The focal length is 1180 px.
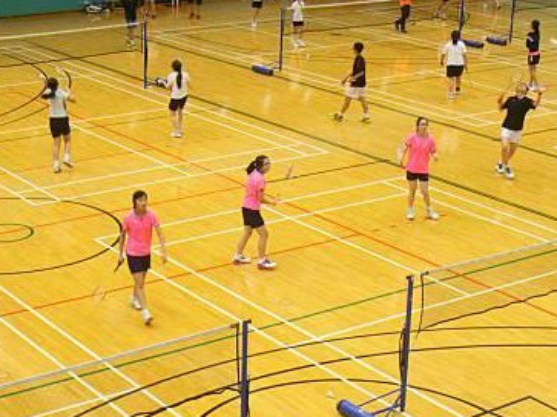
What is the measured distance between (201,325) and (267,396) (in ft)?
7.42

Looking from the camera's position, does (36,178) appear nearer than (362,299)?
No

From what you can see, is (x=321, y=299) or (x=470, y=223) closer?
(x=321, y=299)

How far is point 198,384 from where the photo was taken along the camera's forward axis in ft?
45.9

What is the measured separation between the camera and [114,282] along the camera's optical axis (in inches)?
694

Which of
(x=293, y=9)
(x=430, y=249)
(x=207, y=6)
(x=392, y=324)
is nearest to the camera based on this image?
(x=392, y=324)

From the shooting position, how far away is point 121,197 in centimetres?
2153

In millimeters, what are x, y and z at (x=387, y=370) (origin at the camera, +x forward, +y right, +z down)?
(14922, 1372, 2046)

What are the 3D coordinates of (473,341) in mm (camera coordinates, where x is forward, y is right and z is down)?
(15941, 2608, 1786)

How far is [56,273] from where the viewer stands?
17955mm

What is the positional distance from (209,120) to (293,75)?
5671 mm

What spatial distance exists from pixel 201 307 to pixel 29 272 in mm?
3011

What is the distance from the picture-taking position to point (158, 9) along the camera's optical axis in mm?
43229

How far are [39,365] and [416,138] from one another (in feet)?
26.6

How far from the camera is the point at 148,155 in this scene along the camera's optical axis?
79.7 ft

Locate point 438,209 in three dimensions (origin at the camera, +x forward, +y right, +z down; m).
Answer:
(21.36, 2.84, 0.03)

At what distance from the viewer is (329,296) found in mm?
17237

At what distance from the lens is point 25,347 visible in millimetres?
15392

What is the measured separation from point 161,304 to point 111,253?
2.19 meters

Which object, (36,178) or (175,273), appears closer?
(175,273)

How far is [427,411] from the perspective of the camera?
14.0m

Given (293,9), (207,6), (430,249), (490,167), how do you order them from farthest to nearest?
(207,6) → (293,9) → (490,167) → (430,249)

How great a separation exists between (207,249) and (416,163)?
387 cm
